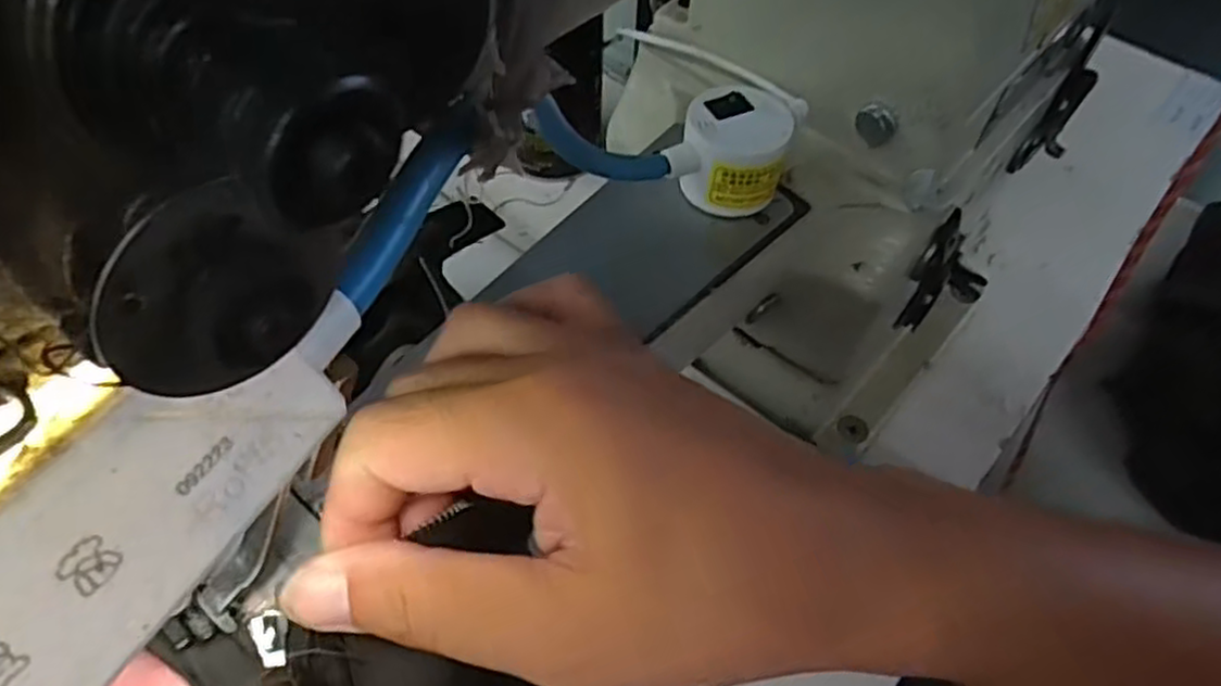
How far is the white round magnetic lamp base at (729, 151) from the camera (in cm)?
28.1
